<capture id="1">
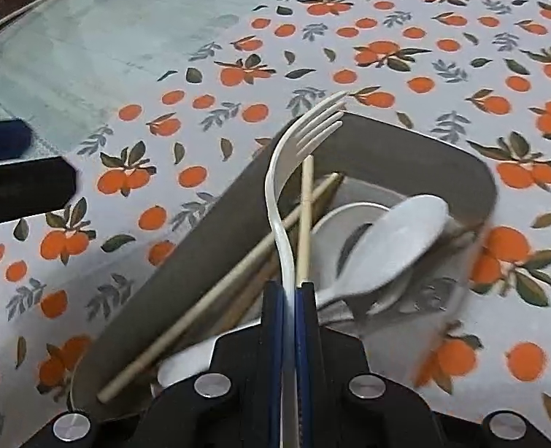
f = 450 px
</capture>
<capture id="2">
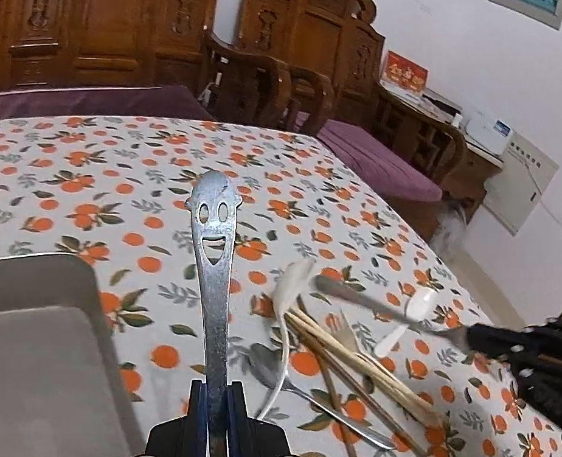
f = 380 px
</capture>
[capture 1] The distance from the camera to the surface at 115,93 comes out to 42 cm.
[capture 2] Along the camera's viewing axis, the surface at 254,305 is 34 cm out.
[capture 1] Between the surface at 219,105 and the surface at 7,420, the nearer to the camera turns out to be the surface at 7,420.
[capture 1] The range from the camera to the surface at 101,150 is 36 cm.
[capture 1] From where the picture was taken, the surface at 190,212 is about 30 cm away.
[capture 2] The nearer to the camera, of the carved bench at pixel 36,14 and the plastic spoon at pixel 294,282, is the plastic spoon.
